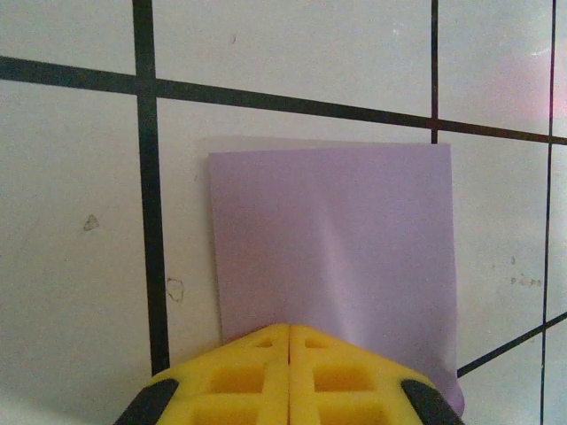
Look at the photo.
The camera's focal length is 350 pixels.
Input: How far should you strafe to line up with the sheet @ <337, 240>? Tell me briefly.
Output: For the fingers to line up with the sheet @ <337, 240>, the hand should shift 0.6in right.
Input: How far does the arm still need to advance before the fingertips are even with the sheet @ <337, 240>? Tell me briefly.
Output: The approach depth from the fingertips to the sheet @ <337, 240> is about 0.8in.
